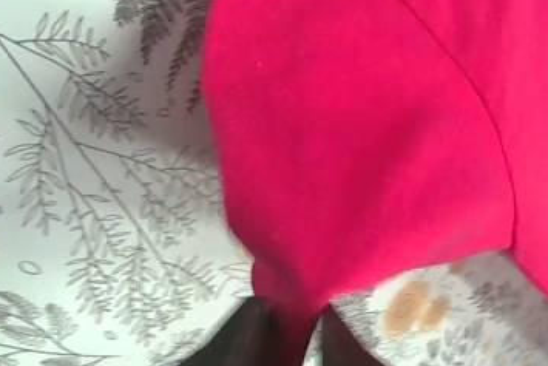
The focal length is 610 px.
would 10 in of forward travel leave the gripper short of the cloth @ (466, 57)
no
How far to the side of the end effector does the cloth @ (466, 57) lie?
right by 3.5 in
